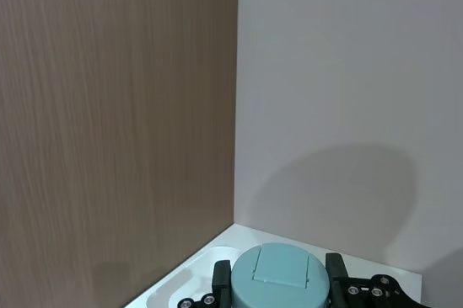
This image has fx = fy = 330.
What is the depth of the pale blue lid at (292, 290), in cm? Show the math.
True size ≈ 4.8 cm
Endpoints: (232, 292), (329, 290)
Size in the image = √((329 − 232)² + (292 − 290)²) = 97 px
Depth = focal length × true size / size in the image = 330 × 4.8 / 97 = 16.3 cm
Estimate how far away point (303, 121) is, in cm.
75.4
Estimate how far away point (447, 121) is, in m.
0.63
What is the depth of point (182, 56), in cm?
62.7
